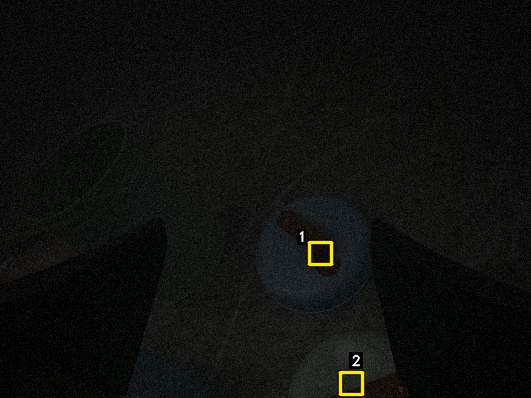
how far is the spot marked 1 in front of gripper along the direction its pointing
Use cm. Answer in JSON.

{"result_cm": 6.5}

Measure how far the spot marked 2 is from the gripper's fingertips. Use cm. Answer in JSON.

{"result_cm": 15.5}

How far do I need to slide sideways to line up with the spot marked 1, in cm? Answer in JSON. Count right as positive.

{"right_cm": 3.8}

